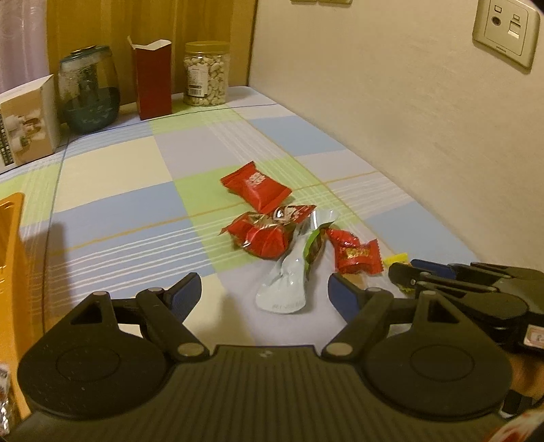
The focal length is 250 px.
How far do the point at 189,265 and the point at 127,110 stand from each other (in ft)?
1.438

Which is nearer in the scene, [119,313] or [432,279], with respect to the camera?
[119,313]

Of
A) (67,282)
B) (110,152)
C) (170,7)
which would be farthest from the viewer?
(170,7)

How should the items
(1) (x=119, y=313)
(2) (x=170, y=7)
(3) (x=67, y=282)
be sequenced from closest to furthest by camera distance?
(1) (x=119, y=313)
(3) (x=67, y=282)
(2) (x=170, y=7)

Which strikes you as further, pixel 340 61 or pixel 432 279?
pixel 340 61

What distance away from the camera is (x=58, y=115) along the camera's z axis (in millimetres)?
347

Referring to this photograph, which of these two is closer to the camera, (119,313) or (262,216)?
(119,313)

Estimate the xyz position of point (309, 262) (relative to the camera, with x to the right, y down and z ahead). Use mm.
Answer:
(38, 40, 209)

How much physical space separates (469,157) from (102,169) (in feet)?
1.622

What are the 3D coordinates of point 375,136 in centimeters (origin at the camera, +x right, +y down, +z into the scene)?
(17.6, -12.5, 36.4)

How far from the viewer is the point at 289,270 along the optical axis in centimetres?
20.3

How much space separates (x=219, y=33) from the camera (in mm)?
493

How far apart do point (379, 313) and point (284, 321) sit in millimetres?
122

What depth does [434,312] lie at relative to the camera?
0.253 feet

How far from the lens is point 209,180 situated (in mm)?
307

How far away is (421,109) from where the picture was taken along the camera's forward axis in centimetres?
27.7

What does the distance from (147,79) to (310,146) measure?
31.7cm

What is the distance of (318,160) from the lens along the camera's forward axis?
1.209 ft

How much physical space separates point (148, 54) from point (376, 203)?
0.440m

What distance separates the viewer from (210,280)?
0.676 ft

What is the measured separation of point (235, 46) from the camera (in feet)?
1.766

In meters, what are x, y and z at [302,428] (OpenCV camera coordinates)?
(0.007, 0.041, 0.036)

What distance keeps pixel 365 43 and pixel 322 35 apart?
0.336 ft
